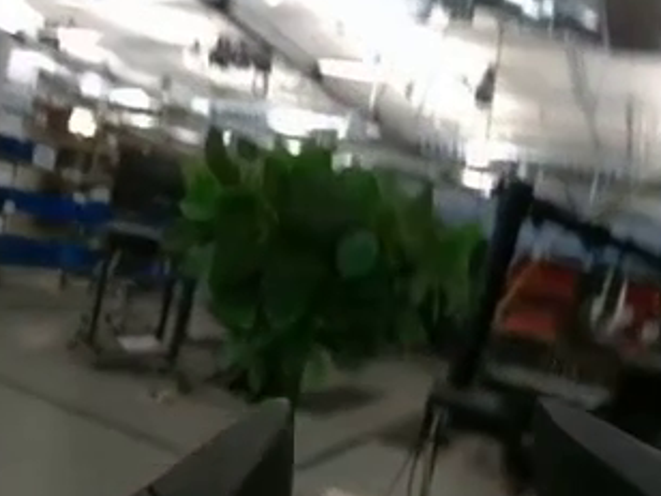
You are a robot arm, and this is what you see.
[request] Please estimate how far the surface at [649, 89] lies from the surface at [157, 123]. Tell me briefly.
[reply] About 3.88 metres.
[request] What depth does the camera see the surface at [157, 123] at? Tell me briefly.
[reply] Roughly 6.05 metres from the viewpoint.
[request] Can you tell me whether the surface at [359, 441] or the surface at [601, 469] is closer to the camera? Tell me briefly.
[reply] The surface at [601, 469], I think.
